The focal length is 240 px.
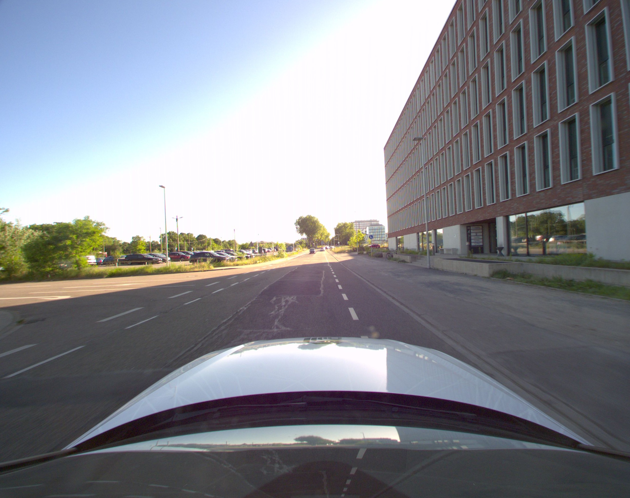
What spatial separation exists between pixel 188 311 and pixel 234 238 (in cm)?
7299

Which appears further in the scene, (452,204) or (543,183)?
(452,204)

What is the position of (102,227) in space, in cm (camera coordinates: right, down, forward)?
(-2213, -201, 2401)

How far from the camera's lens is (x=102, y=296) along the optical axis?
34.5 ft

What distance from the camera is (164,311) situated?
22.0ft

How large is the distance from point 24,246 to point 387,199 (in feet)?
160

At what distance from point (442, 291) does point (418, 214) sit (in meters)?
25.1

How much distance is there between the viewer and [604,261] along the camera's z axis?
8708 millimetres

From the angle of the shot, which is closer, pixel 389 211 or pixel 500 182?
pixel 500 182

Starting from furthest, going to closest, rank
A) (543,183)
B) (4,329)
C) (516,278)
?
(543,183), (516,278), (4,329)

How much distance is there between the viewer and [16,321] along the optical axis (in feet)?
22.3

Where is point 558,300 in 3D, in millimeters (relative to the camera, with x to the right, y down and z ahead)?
(6173, 1356, 6094)

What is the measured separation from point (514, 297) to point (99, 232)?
31.9m

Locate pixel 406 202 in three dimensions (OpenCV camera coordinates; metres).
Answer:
(13.10, -6.72, 35.36)

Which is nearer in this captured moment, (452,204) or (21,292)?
(21,292)

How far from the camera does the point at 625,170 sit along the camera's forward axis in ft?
29.1

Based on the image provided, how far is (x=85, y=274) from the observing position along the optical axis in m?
21.4

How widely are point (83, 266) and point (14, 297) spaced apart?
1372 centimetres

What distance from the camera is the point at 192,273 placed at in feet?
71.9

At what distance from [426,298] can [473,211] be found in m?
15.4

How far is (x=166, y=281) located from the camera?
15441 mm

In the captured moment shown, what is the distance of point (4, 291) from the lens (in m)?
13.5

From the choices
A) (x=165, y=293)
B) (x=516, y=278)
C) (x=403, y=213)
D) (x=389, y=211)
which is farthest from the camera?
(x=389, y=211)
